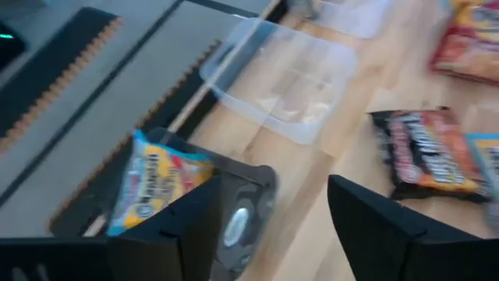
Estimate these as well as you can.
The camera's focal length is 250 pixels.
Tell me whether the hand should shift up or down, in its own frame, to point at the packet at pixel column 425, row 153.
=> down
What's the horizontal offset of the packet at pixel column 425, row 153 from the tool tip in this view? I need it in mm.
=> right: 211
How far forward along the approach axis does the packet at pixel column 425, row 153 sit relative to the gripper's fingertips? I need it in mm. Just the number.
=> 200
